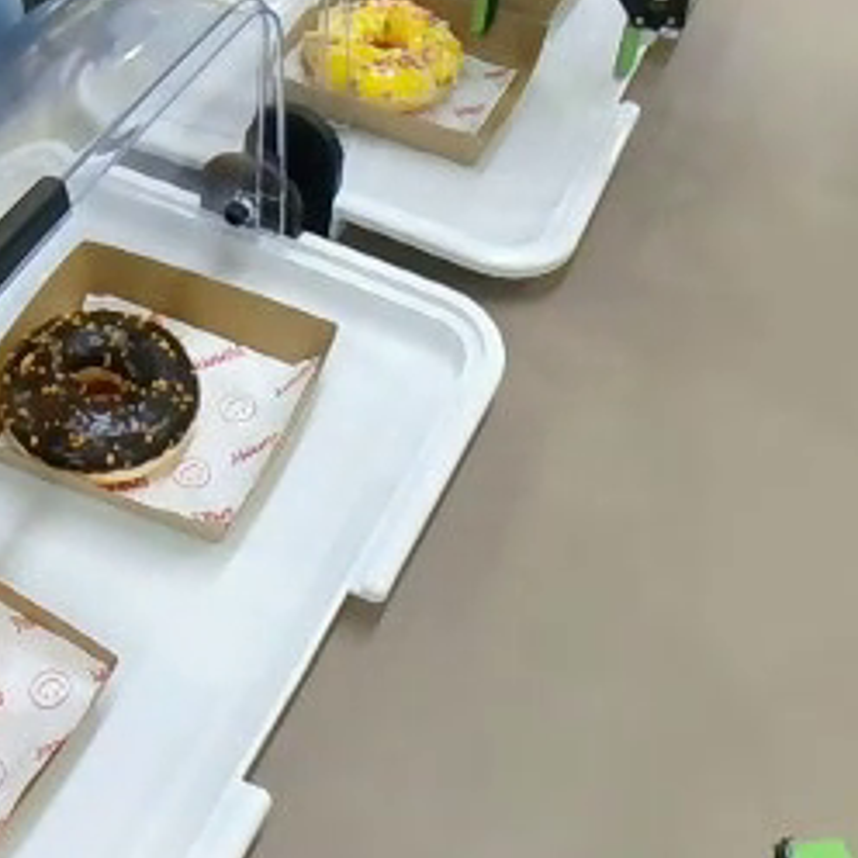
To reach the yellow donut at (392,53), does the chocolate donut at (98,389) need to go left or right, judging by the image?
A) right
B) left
A)
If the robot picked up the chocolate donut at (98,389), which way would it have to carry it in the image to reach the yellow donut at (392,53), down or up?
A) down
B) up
B)
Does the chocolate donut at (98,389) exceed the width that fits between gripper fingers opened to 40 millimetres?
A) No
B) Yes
B)
